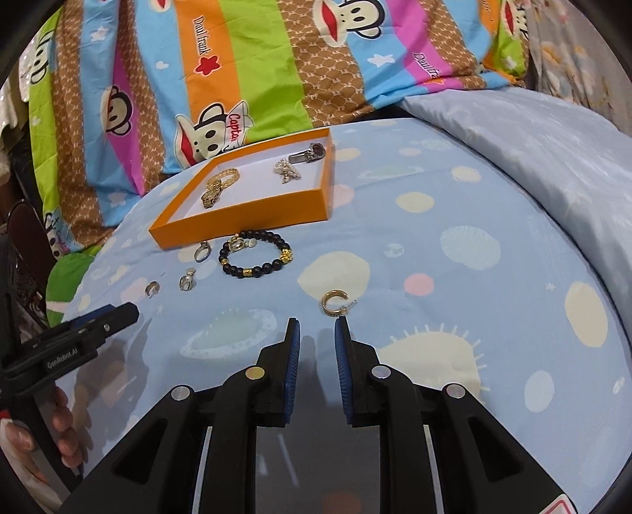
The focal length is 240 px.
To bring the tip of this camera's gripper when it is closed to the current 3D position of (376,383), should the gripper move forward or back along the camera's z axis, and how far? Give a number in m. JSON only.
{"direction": "back", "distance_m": 0.059}

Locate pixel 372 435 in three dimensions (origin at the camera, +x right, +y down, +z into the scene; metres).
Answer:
(0.026, 0.081, 0.096)

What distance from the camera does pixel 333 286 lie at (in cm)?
16.3

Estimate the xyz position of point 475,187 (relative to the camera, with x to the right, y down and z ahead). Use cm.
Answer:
(16.1, -8.0, 20.2)

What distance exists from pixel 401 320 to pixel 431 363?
3.2cm

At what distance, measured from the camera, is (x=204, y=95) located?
44.4cm

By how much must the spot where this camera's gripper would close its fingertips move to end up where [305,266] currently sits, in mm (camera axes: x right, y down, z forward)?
(-10, -36, 52)

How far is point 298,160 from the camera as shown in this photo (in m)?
0.327

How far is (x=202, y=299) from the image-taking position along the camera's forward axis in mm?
184

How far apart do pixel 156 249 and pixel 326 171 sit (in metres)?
0.232

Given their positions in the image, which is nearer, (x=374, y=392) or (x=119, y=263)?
(x=374, y=392)

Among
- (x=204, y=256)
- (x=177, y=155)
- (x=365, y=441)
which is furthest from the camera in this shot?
(x=177, y=155)

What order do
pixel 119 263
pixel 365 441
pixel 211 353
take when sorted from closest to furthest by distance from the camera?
pixel 365 441 < pixel 211 353 < pixel 119 263

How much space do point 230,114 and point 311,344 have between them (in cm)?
56.4

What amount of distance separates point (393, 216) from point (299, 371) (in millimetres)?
144

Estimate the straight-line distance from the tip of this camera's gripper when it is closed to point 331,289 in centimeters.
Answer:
3.9

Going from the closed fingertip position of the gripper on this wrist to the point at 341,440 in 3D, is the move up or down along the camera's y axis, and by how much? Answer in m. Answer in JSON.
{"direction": "down", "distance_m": 0.048}

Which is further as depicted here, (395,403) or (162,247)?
(162,247)

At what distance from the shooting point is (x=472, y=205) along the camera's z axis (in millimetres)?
186

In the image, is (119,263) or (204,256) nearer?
(204,256)

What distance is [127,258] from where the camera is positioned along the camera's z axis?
277mm

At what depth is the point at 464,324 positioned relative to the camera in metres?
0.121

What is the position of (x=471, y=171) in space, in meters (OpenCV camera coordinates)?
(0.176, -0.108, 0.225)

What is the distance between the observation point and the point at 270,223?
0.219 metres

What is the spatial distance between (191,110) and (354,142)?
0.425 meters

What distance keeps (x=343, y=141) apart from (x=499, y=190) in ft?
0.817

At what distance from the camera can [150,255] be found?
0.261 metres
